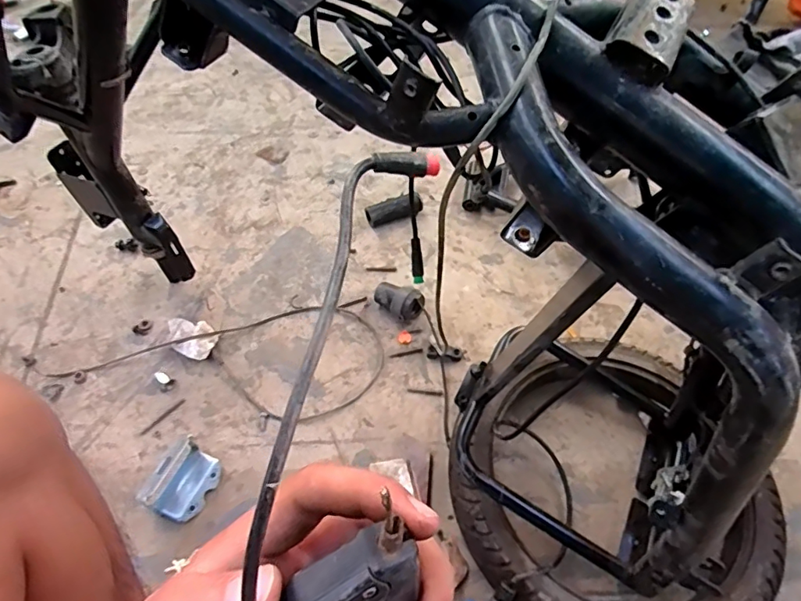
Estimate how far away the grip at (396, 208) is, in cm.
88.7
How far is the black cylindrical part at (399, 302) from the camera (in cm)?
76.7
